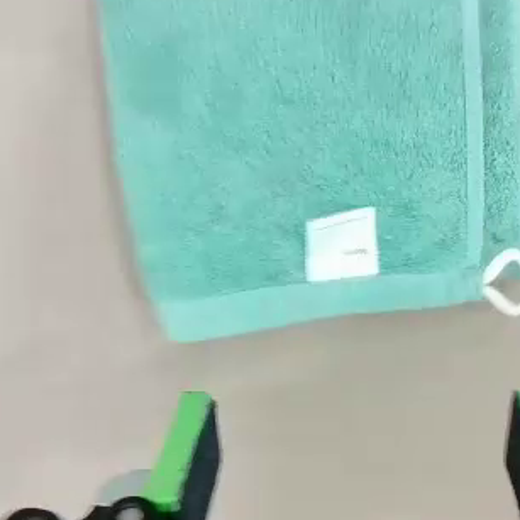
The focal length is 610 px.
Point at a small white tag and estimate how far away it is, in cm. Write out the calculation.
Location: (342, 241)
Opposite edges: (307, 249), (376, 240)
Size in pixels = √((376 − 307)² + (249 − 240)²) = 70 px
Actual size ≈ 3.2 cm
Distance = focal length × actual size / size in pixels = 610 × 3.2 / 70 = 27.9 cm
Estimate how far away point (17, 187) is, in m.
0.255
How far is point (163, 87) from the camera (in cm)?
24.8
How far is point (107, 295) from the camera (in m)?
0.277
